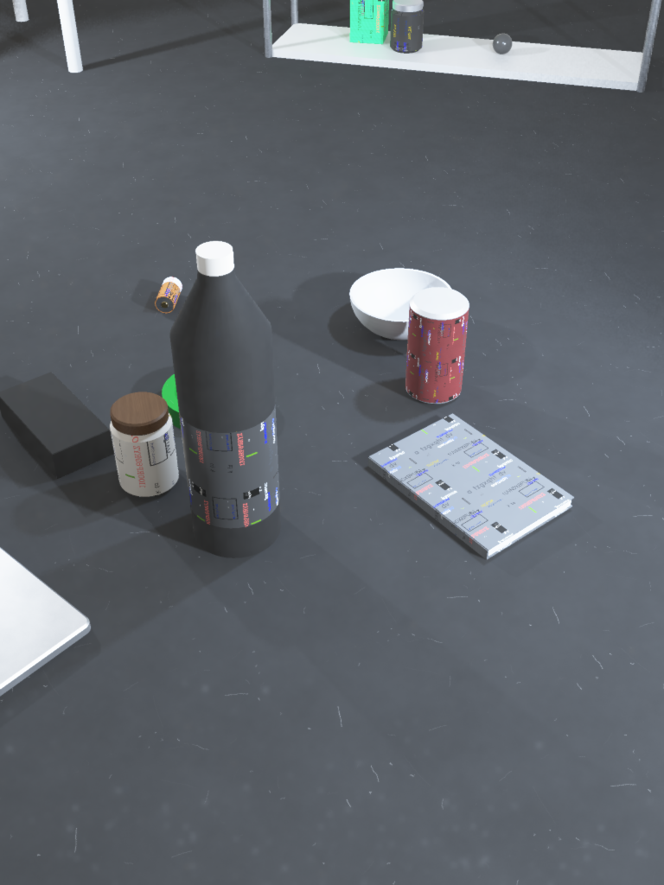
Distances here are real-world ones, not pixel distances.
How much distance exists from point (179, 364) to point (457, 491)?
0.336m

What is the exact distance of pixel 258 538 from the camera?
39.30 inches

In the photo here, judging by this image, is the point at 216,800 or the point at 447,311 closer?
the point at 216,800

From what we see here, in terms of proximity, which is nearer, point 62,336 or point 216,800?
point 216,800

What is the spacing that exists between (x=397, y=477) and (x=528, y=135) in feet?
3.198

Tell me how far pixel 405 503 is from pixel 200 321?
323 mm

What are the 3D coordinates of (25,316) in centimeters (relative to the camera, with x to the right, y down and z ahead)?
(-40.1, -16.5, 135.0)

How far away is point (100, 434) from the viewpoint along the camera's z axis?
1102 mm

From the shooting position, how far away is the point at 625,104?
6.318 ft

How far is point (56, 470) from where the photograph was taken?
1.089 metres

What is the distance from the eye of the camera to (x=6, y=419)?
116.9cm

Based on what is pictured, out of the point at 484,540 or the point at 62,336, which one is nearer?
the point at 484,540

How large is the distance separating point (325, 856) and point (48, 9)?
219.3 centimetres

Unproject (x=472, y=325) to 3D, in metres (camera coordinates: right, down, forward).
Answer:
(0.181, -0.151, 1.330)

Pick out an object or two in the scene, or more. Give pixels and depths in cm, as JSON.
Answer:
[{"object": "bowl", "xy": [389, 299], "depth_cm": 135.4}, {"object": "bottle", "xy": [226, 410], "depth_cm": 89.1}]

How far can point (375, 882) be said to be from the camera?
2.450 ft

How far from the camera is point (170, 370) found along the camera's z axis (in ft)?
4.112

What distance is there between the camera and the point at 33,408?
1.137 metres
